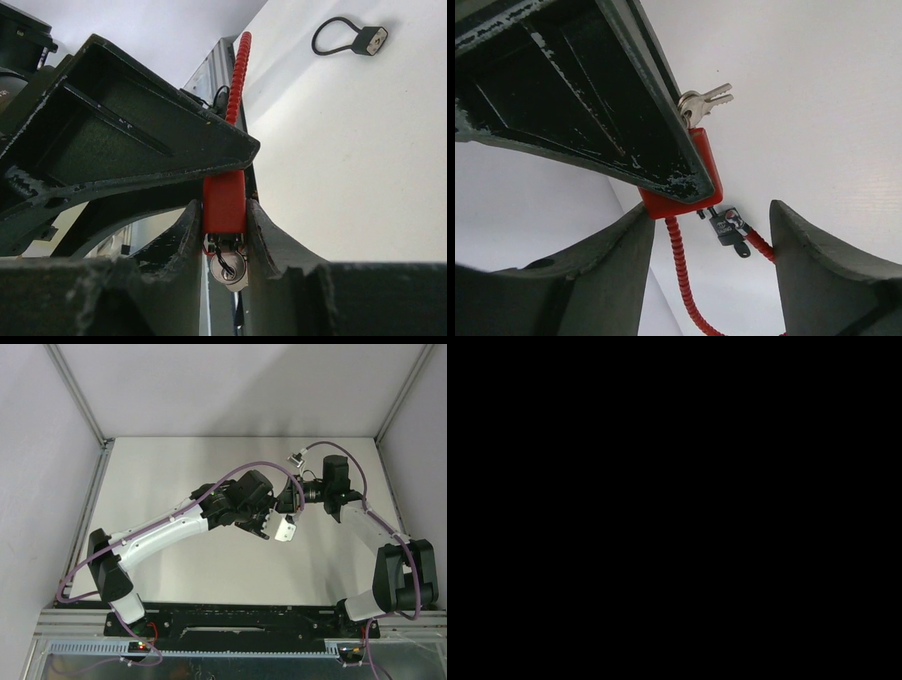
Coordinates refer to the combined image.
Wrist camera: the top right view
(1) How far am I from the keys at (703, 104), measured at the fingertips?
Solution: 2 inches
